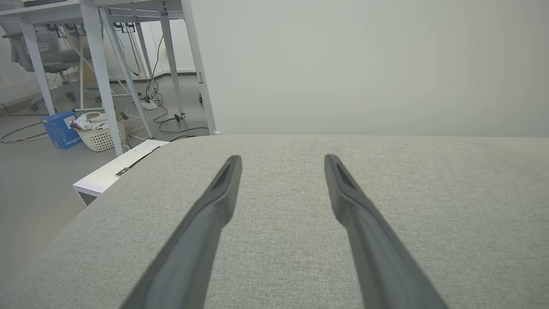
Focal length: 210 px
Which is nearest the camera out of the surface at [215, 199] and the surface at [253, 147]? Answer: The surface at [215, 199]
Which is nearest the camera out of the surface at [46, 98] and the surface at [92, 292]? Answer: The surface at [92, 292]
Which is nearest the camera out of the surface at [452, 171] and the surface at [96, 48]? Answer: The surface at [452, 171]
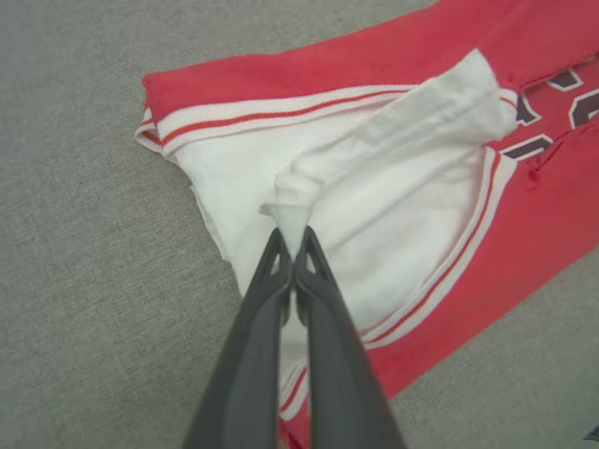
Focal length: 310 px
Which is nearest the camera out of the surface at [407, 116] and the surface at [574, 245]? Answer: The surface at [407, 116]
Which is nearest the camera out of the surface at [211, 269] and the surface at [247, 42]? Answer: The surface at [211, 269]
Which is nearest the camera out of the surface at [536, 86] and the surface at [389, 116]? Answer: The surface at [389, 116]
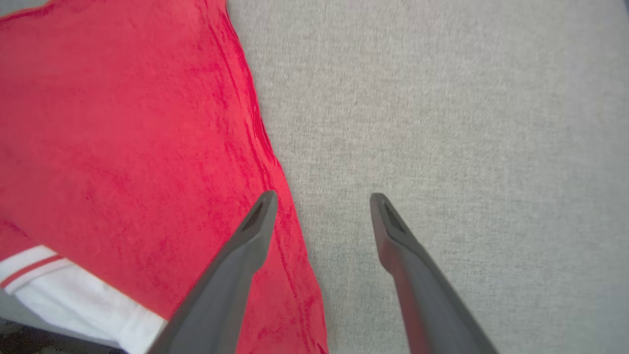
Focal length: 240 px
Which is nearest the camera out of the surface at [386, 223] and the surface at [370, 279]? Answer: The surface at [386, 223]
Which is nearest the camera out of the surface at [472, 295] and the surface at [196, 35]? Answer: The surface at [472, 295]
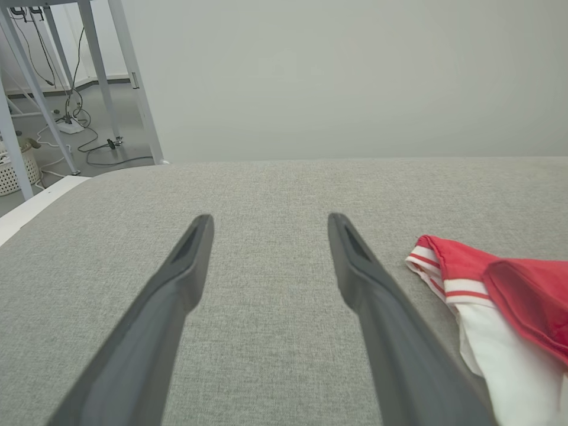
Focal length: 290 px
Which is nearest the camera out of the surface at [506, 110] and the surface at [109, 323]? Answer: The surface at [109, 323]
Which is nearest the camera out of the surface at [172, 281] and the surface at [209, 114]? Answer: The surface at [172, 281]
